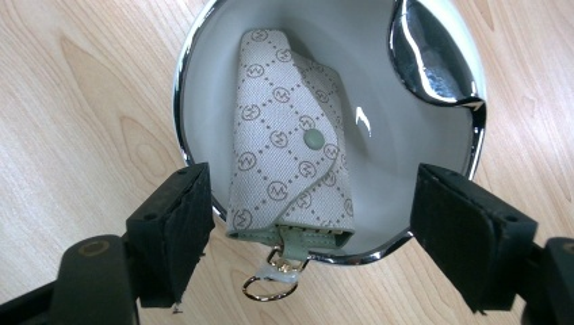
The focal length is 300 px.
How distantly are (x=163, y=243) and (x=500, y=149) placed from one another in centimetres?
27.8

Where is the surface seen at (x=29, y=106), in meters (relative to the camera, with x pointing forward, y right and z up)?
(0.175, -0.154, 0.033)

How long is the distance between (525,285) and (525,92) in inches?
9.92

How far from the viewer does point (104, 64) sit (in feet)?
0.596

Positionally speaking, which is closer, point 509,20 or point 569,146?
point 509,20

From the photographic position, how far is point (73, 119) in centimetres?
18.0

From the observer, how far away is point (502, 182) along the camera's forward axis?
250 millimetres

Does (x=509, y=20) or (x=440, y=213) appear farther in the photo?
(x=509, y=20)

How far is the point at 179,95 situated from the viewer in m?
0.115

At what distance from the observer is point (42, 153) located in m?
0.178

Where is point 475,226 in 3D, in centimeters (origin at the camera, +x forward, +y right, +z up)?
(6.9, 4.5, -1.5)

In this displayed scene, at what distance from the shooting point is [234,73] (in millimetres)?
156

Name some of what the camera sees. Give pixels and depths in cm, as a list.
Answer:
- beige patterned key pouch [284,149]: 12.9 cm
- white dish [400,169]: 15.3 cm

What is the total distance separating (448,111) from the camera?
0.120m

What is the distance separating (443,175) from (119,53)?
19.3cm

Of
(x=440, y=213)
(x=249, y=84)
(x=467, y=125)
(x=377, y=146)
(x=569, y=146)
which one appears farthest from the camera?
(x=569, y=146)

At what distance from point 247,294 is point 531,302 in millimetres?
180

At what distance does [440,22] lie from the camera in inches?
3.69
